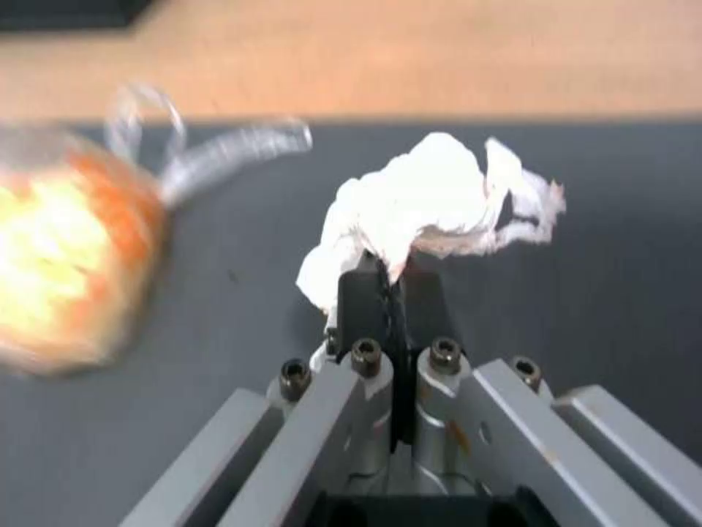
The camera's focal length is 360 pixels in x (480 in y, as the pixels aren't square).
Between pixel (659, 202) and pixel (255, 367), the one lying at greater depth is pixel (659, 202).
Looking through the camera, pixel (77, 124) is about 9.7 in away.
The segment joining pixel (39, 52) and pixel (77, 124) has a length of 4.8 in.
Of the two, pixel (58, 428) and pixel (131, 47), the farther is pixel (131, 47).
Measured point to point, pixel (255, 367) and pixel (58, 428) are 3.1 in apart.
